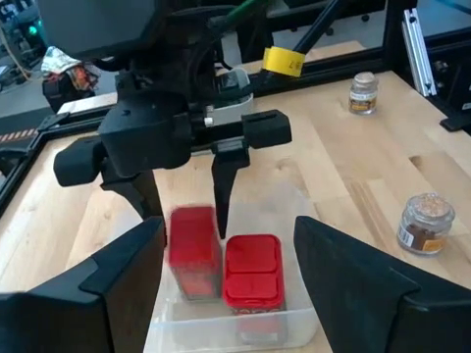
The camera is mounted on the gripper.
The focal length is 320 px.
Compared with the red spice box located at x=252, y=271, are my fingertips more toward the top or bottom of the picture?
Top
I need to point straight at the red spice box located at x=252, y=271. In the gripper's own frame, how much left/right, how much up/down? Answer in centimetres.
Right 3.3 cm, then down 10.1 cm
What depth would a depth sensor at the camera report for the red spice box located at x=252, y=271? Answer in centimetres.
25.6 cm
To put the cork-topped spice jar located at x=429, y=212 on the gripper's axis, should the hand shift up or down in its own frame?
Down
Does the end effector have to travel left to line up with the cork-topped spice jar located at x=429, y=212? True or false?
False
